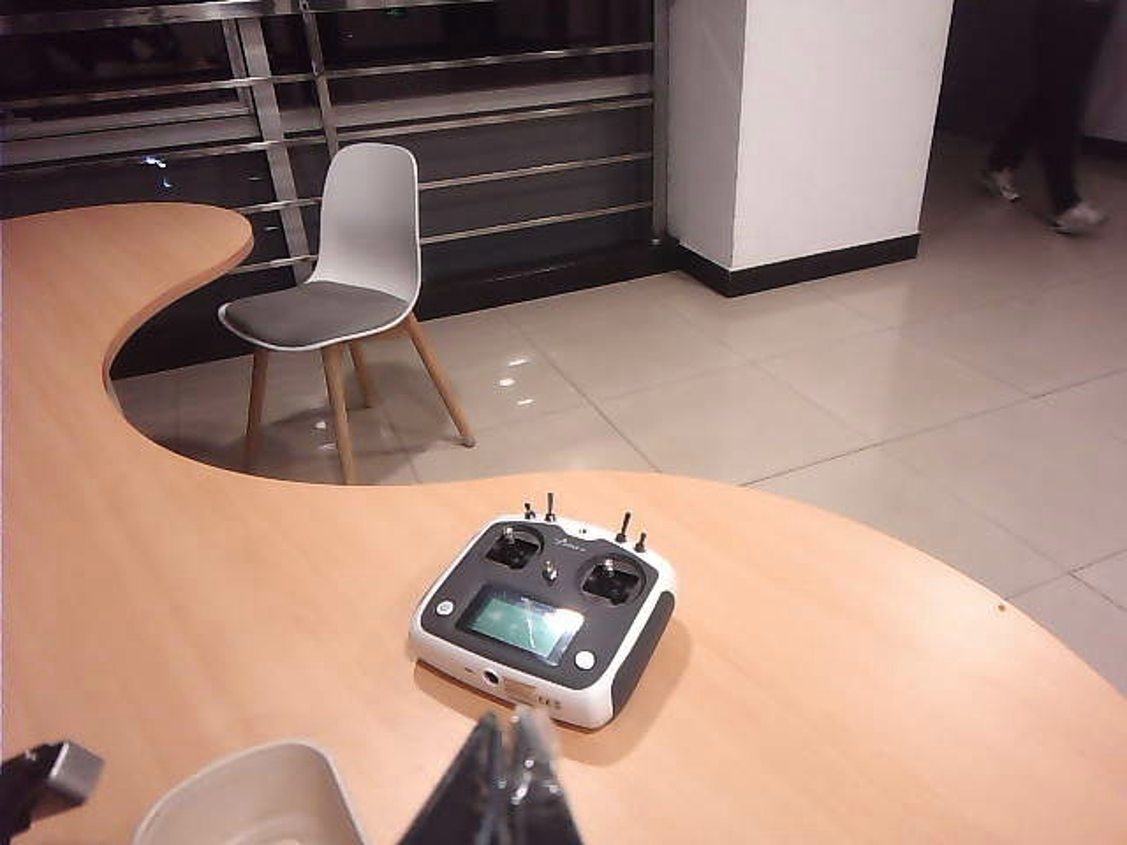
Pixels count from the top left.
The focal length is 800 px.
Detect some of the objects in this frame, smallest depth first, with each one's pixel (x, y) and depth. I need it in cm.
- beige plastic container: [282, 793], 51.1 cm
- white black remote controller: [566, 617], 57.4 cm
- white chair: [365, 280], 221.1 cm

